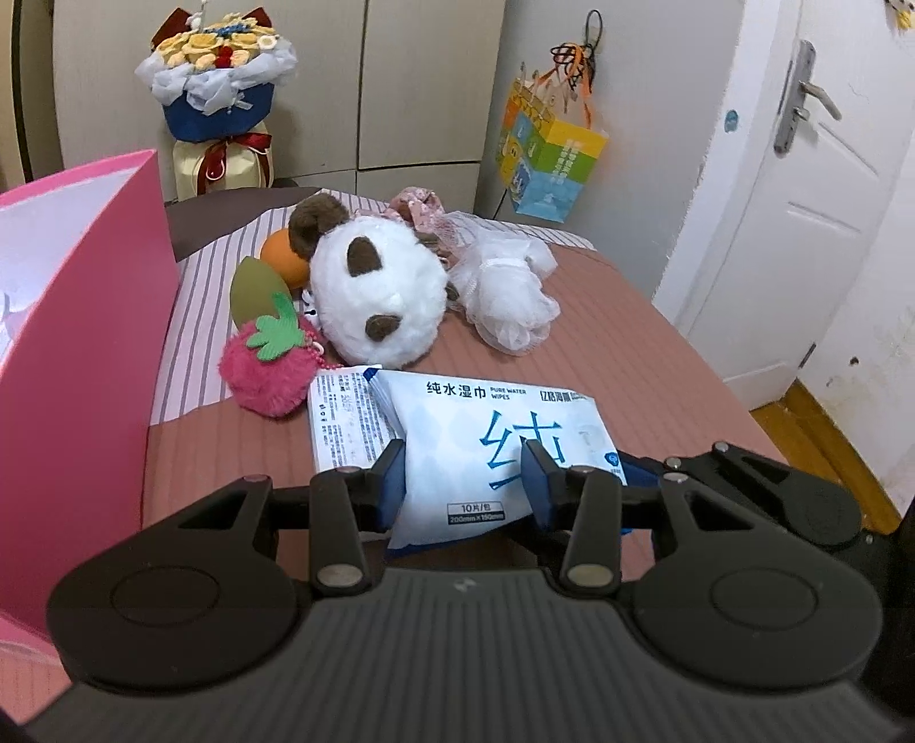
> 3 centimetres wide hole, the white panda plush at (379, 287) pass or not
nope
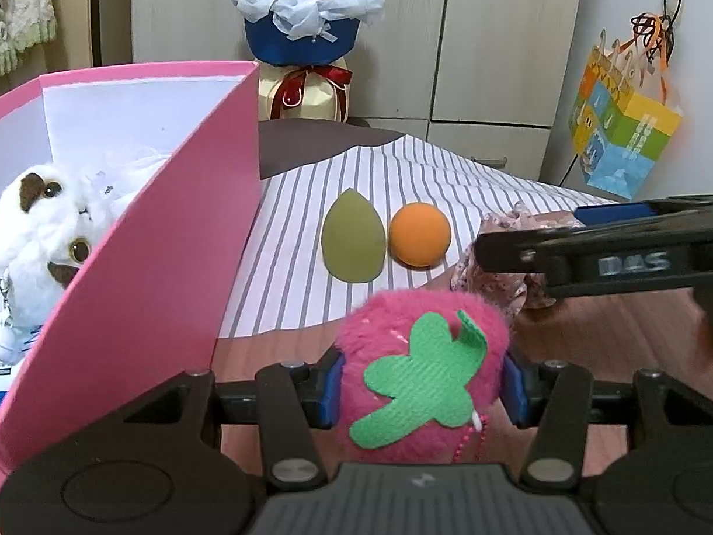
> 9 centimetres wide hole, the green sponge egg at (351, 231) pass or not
yep
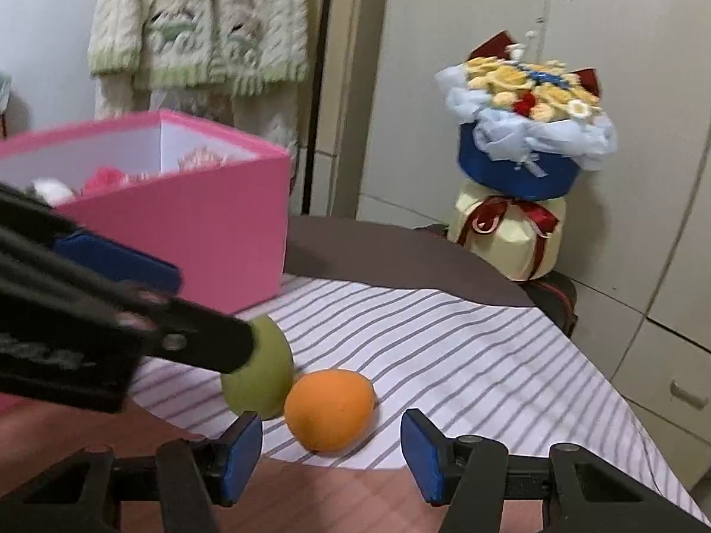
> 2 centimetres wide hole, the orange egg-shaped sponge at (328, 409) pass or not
nope
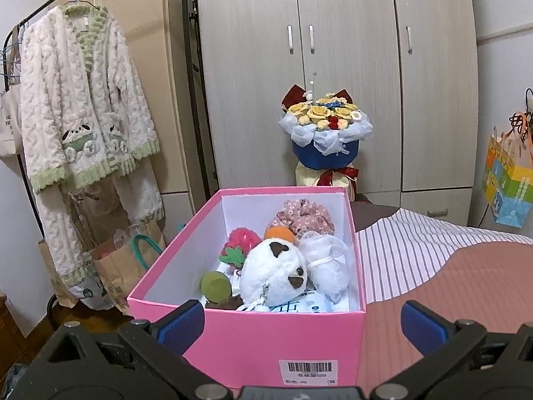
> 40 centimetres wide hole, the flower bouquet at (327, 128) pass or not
yep
